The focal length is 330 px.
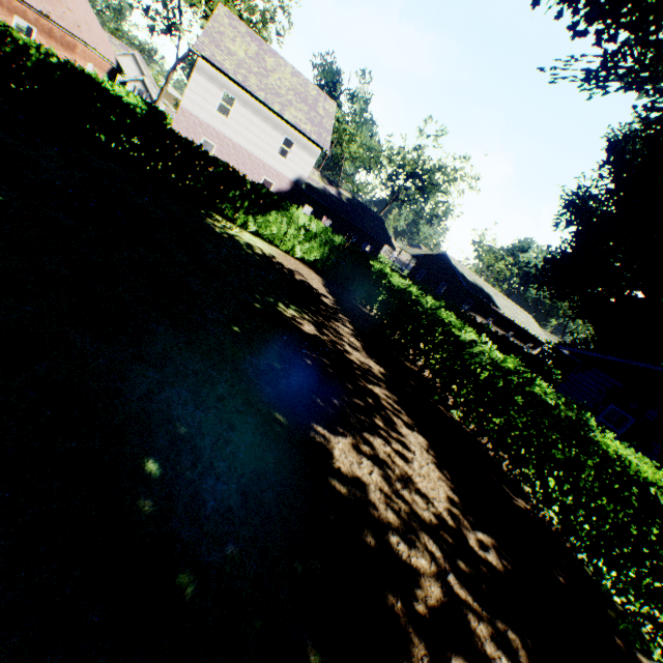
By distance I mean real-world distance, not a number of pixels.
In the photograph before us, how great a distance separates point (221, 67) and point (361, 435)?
27.5m

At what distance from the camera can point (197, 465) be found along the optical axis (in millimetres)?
3428

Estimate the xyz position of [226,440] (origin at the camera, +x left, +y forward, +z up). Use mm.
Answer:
(1250, 3941, -1299)

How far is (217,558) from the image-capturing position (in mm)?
2768

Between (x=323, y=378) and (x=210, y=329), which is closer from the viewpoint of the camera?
(x=210, y=329)

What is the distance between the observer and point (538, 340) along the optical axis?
157 feet

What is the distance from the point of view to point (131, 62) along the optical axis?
2146 inches

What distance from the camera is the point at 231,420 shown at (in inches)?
169

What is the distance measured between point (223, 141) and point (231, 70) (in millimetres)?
4488

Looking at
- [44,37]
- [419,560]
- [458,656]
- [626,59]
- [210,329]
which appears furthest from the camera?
[44,37]

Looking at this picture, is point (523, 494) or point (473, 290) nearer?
point (523, 494)

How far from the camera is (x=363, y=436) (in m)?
5.79

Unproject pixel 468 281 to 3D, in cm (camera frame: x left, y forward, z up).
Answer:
(-1651, 3988, 604)

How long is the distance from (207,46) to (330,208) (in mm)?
13967

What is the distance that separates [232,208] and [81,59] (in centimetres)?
1733

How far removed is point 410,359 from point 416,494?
6805 mm

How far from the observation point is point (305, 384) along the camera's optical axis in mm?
6227

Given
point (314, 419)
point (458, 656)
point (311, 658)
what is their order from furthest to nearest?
point (314, 419) > point (458, 656) > point (311, 658)

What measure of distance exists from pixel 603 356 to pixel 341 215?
22586 millimetres

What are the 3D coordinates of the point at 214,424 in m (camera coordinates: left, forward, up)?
(1.43, 4.07, -1.14)

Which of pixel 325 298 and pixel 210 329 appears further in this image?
pixel 325 298

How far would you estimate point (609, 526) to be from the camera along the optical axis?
5.50m

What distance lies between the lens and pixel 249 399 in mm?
4883
